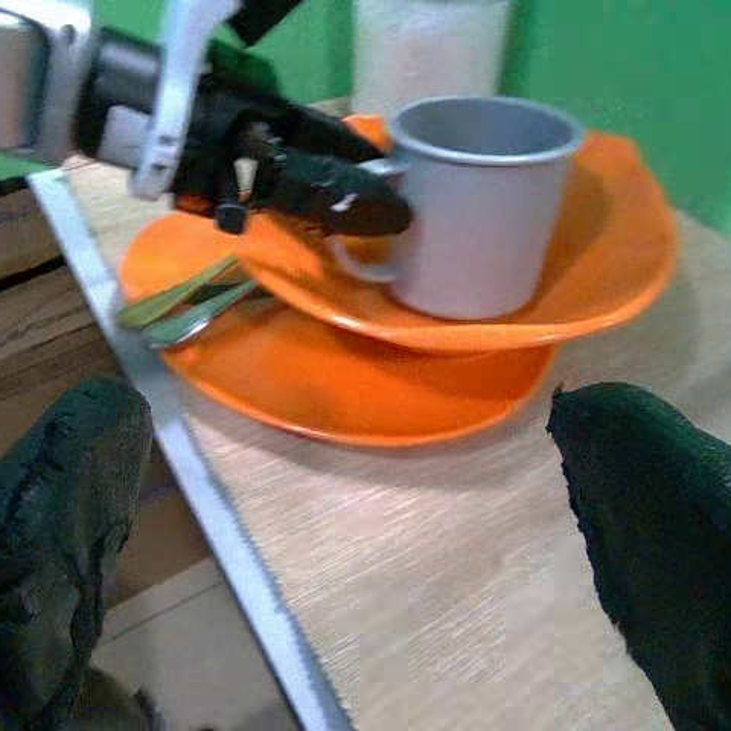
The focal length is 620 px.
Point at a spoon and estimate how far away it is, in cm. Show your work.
Location: (169, 331)
Endpoints: (146, 342), (238, 301)
Span in pixels = √((238 − 146)² + (342 − 301)²) = 101 px
True span ≈ 5.0 cm
Depth = focal length × true span ÷ span in pixels = 620 × 5.0 ÷ 101 = 30.7 cm
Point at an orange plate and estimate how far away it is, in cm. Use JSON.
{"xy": [305, 376], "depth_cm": 27.6}
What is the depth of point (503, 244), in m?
0.26
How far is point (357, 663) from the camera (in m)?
0.20
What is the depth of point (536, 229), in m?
0.26
